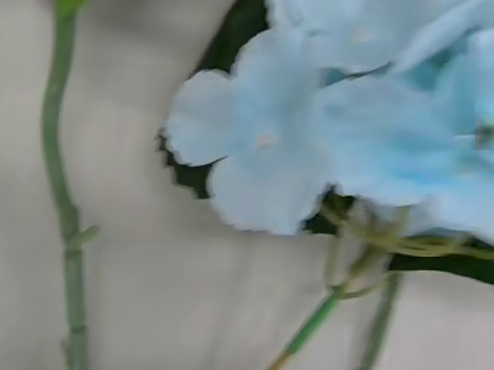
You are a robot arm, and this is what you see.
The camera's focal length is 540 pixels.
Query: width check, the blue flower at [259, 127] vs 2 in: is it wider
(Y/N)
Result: N.
